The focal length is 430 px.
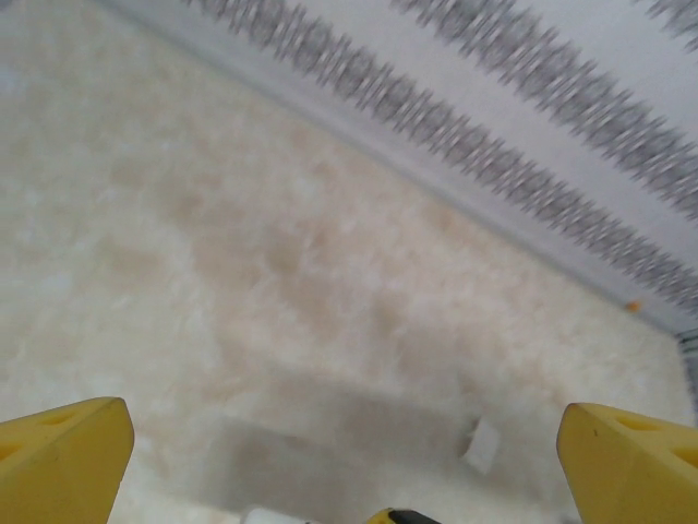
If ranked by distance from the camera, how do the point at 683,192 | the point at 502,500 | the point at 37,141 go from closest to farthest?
1. the point at 37,141
2. the point at 502,500
3. the point at 683,192

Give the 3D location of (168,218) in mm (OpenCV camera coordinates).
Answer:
(-168, -45, 415)

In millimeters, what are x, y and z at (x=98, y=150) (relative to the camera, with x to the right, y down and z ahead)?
(-235, -111, 411)

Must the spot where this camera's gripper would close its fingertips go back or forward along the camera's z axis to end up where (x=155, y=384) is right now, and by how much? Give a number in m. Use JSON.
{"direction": "forward", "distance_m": 0.256}

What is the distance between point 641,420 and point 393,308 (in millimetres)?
421

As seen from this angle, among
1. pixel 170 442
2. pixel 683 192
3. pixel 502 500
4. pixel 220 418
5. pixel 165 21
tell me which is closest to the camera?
pixel 170 442

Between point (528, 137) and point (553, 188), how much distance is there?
4.02 inches

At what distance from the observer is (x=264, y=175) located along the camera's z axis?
493mm

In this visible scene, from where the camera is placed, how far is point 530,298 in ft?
2.078

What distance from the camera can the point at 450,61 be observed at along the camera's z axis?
49.5 cm

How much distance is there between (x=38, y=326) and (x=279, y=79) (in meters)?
0.392

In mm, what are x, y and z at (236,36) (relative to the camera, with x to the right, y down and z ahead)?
(-129, -279, 519)

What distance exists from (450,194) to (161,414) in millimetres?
480

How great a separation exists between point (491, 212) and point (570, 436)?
61.1cm

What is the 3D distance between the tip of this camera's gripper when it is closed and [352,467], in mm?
343

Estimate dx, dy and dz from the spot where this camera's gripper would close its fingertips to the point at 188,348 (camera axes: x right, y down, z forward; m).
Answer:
(-0.135, 0.038, 0.280)

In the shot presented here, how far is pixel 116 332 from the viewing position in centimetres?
35.2

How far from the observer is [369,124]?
1.913ft

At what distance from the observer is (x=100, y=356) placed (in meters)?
0.339

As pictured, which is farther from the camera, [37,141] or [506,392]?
[506,392]

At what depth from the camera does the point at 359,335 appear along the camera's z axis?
463mm

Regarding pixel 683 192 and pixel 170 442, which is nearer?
pixel 170 442

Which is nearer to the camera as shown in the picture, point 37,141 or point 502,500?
point 37,141

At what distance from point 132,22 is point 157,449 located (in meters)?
0.468

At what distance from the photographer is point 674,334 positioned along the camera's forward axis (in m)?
0.825

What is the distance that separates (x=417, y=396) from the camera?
46.6 centimetres

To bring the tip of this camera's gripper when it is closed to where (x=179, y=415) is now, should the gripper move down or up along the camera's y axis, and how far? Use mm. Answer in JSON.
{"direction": "down", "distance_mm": 88}
